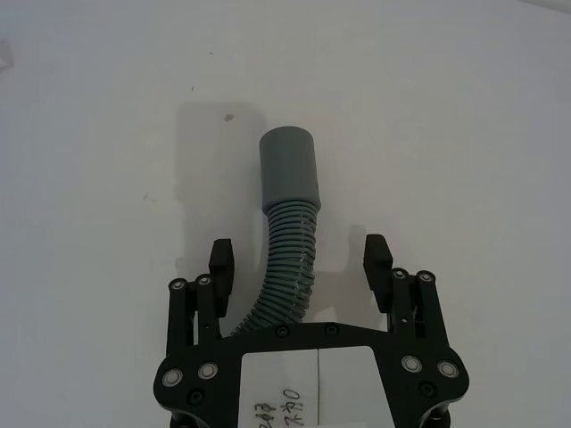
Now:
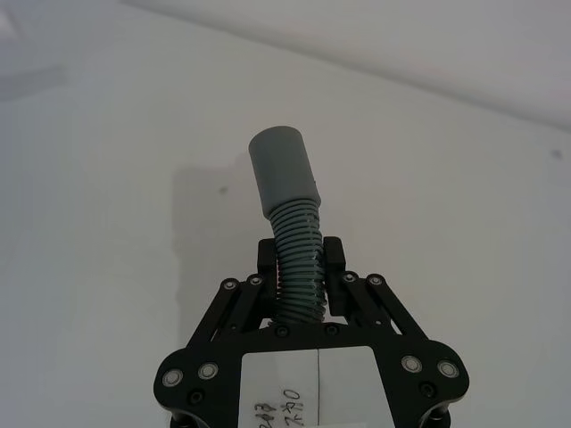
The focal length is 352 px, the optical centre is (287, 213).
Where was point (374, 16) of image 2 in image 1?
out of view
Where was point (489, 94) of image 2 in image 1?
out of view
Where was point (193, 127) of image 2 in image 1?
[174, 26]
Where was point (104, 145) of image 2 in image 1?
[64, 53]
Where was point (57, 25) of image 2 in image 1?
out of view
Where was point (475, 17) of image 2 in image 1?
out of view
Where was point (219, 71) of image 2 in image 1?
out of view
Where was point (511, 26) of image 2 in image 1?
out of view
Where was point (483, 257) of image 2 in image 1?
[539, 176]
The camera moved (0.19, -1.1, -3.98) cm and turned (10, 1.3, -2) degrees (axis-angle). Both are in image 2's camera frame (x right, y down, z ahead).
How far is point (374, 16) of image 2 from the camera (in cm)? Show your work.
Same point in image 1: out of view, so can't triangulate
Depth ≈ 28.8 cm
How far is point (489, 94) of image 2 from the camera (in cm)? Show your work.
Same point in image 1: out of view, so can't triangulate
Depth ≈ 30.4 cm
